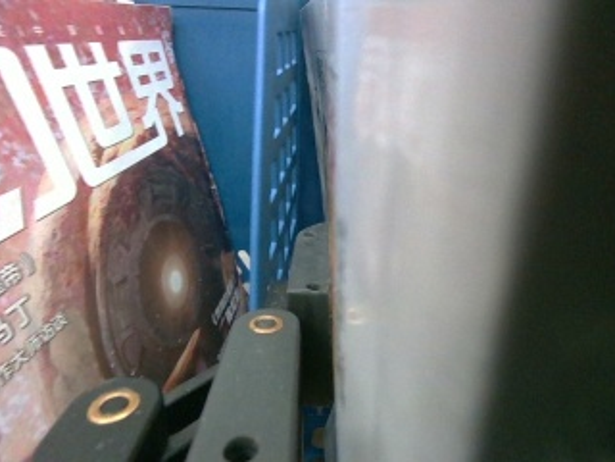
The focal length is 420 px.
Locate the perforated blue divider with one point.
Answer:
[279,162]

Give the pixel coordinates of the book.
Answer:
(410, 239)

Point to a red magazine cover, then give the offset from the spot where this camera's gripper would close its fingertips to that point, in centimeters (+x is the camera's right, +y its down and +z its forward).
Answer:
(73, 239), offset (-8.2, -0.4, 0.9)

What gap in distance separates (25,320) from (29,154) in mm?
41

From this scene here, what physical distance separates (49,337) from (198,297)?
0.082 metres

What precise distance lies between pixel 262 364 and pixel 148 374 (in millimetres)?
97

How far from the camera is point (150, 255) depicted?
0.513ft

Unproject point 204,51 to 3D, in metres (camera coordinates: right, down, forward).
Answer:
(-0.047, -0.082, 0.194)

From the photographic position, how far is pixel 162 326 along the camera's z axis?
0.159 meters

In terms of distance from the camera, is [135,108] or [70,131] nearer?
[70,131]

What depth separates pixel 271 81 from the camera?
124 mm

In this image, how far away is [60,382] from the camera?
0.364 ft

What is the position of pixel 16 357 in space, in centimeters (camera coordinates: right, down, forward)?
(-6.6, 2.9, 10.0)

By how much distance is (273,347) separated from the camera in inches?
2.80

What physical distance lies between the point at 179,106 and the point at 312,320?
0.143 metres

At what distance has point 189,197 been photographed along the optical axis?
7.52 inches

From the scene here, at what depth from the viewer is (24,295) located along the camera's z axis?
10.3 centimetres

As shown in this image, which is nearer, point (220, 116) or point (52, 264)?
point (52, 264)

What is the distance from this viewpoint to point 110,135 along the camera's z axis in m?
0.141

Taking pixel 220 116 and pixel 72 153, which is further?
pixel 220 116
